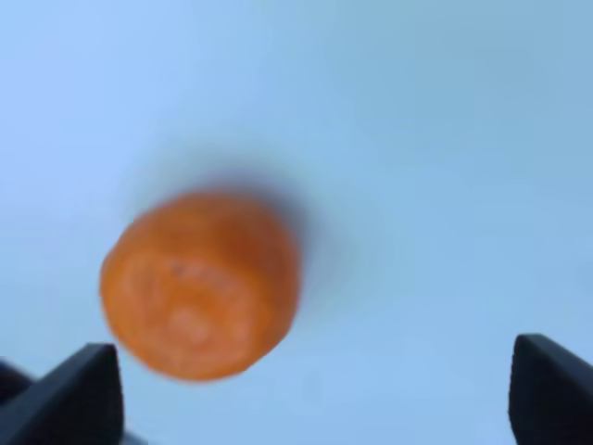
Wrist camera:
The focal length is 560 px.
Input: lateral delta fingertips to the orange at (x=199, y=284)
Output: 3.6 cm to the left to line up with the orange at (x=199, y=284).
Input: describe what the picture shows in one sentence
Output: A blurry close-up of a shiny, rounded orange object on a plain pale blue surface, with black gripper fingertips at the bottom corners.
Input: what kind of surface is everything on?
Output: plain pale blue surface
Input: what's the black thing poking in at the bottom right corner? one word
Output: gripper
